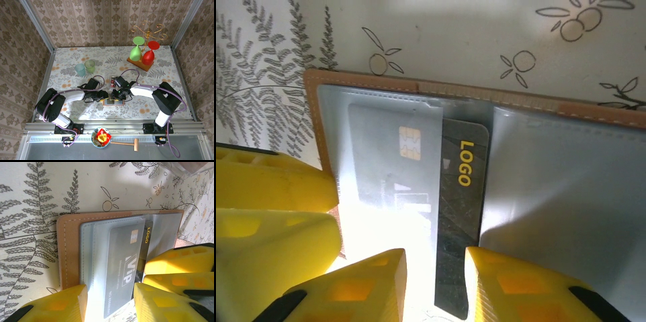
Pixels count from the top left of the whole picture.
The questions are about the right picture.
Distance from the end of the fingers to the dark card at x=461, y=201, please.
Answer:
24 millimetres.
